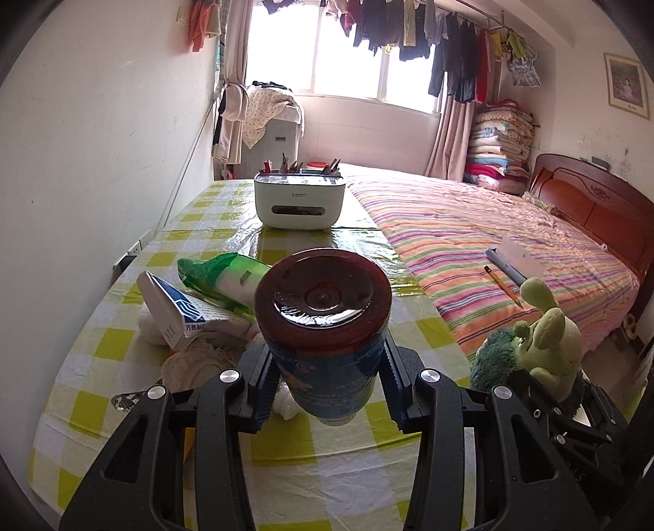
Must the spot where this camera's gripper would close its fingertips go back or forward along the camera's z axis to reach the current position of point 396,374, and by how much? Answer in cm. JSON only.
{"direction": "back", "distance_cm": 5.2}

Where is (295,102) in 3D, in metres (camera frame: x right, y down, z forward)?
(-0.280, -1.401, 1.788)

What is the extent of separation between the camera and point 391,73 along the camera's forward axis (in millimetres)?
2145

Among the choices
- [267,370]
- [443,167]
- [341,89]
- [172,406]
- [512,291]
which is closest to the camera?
[172,406]

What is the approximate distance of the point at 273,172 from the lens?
0.580 m

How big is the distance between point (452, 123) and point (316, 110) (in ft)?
4.997

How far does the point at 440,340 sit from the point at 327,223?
1.156 feet

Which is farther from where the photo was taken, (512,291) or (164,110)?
(164,110)

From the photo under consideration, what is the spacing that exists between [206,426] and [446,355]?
1.008ft

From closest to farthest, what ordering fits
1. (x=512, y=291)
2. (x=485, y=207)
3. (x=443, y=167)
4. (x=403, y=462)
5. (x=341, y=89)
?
(x=403, y=462)
(x=512, y=291)
(x=485, y=207)
(x=341, y=89)
(x=443, y=167)

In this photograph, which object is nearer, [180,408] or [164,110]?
[180,408]

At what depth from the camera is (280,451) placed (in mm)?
177

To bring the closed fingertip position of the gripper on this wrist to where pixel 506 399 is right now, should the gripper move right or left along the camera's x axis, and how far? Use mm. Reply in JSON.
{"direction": "right", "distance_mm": 57}

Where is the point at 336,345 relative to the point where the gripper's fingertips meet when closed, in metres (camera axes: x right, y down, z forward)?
(0.002, -0.014, -0.066)

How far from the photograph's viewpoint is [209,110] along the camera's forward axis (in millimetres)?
1201

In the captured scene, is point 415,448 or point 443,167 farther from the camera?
point 443,167

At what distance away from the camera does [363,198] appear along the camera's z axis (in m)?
0.904

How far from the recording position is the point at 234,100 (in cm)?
125.2

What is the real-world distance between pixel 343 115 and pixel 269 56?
1060 mm

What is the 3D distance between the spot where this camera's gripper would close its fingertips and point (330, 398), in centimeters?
4.5

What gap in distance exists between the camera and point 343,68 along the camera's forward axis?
2070 mm

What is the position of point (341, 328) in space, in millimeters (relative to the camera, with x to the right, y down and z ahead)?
(4, 16, 67)

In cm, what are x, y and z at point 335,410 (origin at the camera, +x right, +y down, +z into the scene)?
(0.3, 6.3, 9.8)

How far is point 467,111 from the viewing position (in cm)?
212.4

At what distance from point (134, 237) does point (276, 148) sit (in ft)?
5.161

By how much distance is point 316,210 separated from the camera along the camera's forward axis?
531 mm

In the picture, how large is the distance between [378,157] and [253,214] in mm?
2417
